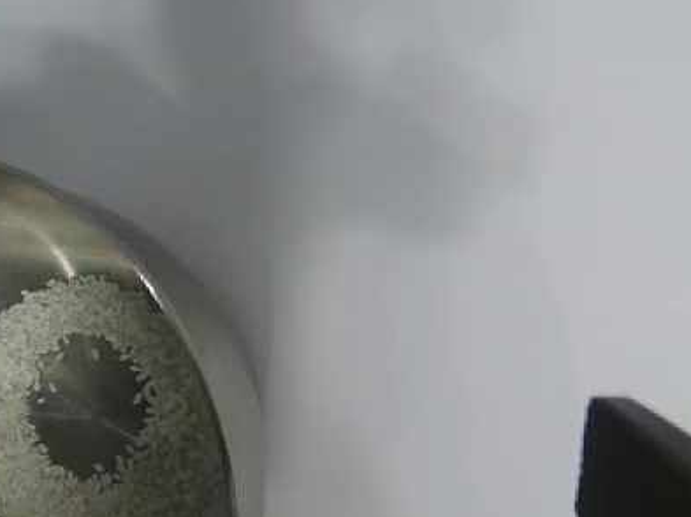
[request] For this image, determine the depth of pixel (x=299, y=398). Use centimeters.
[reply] ~32 cm
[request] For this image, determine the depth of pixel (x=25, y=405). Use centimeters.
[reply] ~34 cm
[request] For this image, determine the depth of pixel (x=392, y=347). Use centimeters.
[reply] ~31 cm
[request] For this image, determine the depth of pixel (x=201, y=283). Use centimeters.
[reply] ~32 cm
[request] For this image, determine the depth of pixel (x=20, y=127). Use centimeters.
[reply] ~35 cm
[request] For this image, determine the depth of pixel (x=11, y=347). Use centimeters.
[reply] ~34 cm
